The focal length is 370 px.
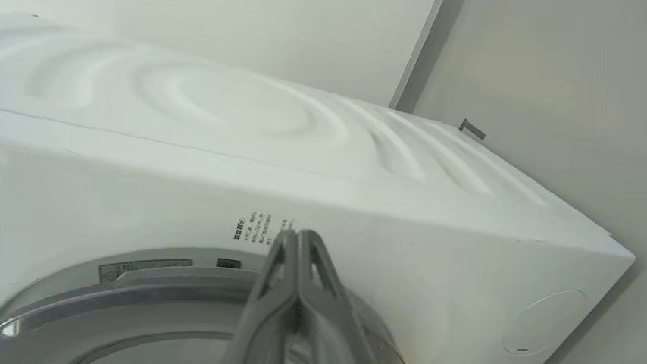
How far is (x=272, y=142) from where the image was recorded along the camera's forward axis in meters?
0.332

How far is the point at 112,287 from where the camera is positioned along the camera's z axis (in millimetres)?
241

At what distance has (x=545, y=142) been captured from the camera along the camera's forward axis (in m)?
0.589

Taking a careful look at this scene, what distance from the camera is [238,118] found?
0.352 m

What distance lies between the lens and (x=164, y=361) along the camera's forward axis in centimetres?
31.8

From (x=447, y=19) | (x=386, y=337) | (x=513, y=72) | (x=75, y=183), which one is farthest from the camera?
(x=447, y=19)

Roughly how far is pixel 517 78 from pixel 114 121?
645mm

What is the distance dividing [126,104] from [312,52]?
547 millimetres

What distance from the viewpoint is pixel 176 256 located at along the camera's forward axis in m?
0.269

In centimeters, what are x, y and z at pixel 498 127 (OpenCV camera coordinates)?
(30.3, -9.4, 68.8)

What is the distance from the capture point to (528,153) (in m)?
0.615

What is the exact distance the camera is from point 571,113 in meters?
0.560

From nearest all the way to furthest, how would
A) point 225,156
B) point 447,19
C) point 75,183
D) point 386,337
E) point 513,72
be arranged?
point 75,183
point 225,156
point 386,337
point 513,72
point 447,19

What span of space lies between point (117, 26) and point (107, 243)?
603mm

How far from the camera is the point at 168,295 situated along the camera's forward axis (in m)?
0.250

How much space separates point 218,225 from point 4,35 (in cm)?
34.4

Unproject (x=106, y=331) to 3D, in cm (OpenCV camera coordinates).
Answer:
(-16.4, 11.3, 25.9)

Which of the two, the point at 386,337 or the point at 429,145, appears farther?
the point at 429,145

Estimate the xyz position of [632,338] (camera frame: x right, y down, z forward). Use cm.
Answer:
(33.1, 16.8, 41.1)

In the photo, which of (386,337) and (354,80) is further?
(354,80)

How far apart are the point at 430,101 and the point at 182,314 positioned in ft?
2.554

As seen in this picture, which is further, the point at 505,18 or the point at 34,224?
the point at 505,18

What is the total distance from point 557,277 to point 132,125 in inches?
15.72
